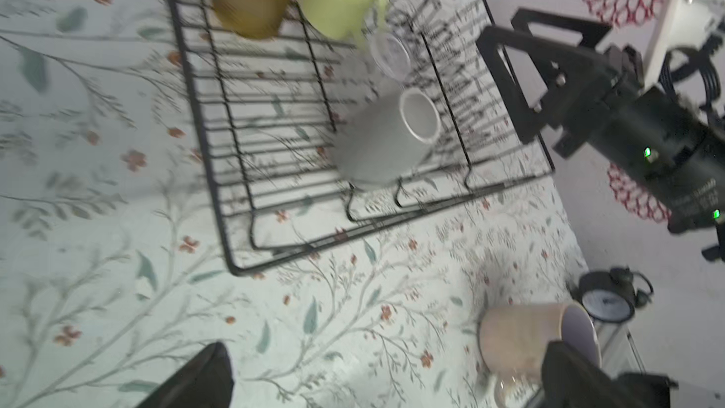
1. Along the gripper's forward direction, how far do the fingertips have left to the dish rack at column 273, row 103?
About 11.4 inches.
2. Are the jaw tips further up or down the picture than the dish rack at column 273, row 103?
Down.
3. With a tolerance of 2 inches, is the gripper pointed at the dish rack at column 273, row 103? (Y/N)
N.
